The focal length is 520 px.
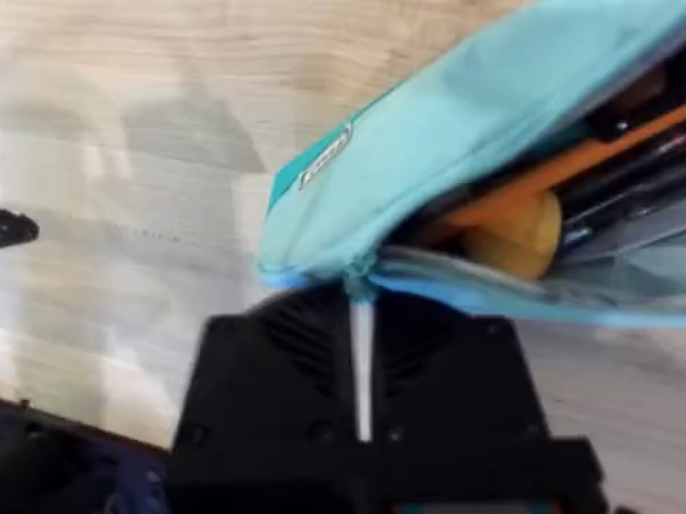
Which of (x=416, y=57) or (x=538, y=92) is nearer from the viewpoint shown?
(x=538, y=92)

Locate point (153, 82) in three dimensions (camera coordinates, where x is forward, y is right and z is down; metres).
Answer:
(0.285, -0.103, -0.095)

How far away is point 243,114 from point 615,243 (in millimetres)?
188

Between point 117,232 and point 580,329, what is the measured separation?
10.46 inches

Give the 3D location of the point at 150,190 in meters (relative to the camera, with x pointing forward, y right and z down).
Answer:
(0.304, -0.111, -0.038)

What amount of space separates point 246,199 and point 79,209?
113mm

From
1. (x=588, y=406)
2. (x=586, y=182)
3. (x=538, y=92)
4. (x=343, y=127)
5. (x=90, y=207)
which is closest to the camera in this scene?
(x=538, y=92)

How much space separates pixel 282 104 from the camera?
268mm

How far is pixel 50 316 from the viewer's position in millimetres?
352

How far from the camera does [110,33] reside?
284 millimetres

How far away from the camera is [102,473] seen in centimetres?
36.4

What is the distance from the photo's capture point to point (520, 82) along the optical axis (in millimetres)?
182

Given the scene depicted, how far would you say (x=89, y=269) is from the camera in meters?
0.332

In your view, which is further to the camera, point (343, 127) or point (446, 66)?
point (343, 127)

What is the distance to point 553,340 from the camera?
0.262 meters

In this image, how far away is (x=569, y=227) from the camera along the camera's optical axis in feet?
0.672

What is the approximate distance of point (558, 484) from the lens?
97 millimetres

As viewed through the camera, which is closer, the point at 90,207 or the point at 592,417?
the point at 592,417

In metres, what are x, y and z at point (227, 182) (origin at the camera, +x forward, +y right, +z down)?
(0.289, -0.063, -0.041)

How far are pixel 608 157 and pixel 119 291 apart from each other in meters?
0.282

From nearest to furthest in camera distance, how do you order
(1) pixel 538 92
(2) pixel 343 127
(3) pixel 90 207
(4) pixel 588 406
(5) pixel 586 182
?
(1) pixel 538 92, (5) pixel 586 182, (2) pixel 343 127, (4) pixel 588 406, (3) pixel 90 207

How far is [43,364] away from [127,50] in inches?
8.75
